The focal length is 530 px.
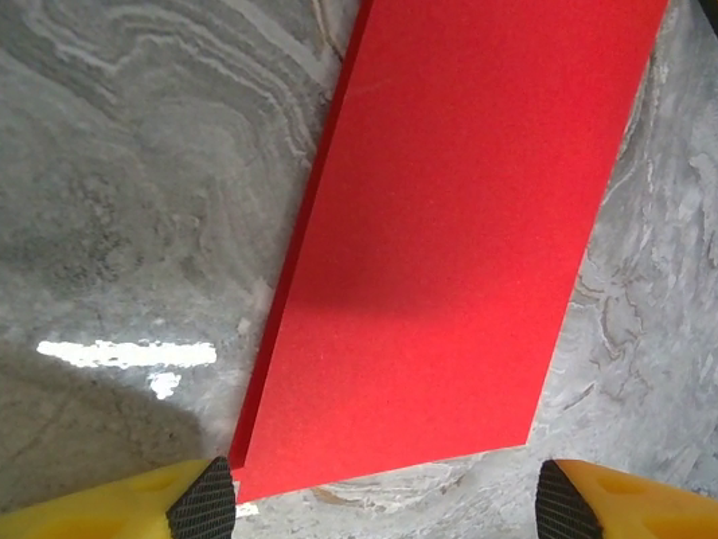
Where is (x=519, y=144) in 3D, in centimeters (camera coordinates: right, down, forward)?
(3.5, -2.7, 11.4)

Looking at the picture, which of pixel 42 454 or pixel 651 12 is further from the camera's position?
pixel 651 12

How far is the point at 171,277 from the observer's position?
0.08 m

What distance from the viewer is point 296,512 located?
12.1cm

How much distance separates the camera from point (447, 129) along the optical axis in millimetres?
99

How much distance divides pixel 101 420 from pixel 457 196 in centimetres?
7.5

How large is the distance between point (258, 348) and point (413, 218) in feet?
0.12

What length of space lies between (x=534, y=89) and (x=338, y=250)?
0.06 meters

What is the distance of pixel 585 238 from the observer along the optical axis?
0.471 ft

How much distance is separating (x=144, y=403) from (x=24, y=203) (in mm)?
36

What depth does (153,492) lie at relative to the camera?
76 millimetres

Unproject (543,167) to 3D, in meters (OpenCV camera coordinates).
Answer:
(0.043, -0.024, 0.121)

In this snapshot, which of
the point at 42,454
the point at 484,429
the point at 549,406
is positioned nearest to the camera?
the point at 42,454

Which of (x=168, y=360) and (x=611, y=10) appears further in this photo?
(x=611, y=10)

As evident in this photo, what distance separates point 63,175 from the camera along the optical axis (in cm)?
6.4

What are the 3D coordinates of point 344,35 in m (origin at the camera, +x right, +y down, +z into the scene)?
(-0.002, -0.035, 0.081)

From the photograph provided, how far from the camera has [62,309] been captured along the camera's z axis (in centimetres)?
7.0

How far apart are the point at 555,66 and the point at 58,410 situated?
11.3cm

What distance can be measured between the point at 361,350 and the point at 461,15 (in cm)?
6.5

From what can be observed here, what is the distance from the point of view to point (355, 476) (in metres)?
0.12

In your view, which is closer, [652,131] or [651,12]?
[651,12]

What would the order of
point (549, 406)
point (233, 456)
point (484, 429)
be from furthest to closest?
point (549, 406), point (484, 429), point (233, 456)

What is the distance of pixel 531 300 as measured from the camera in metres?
0.14
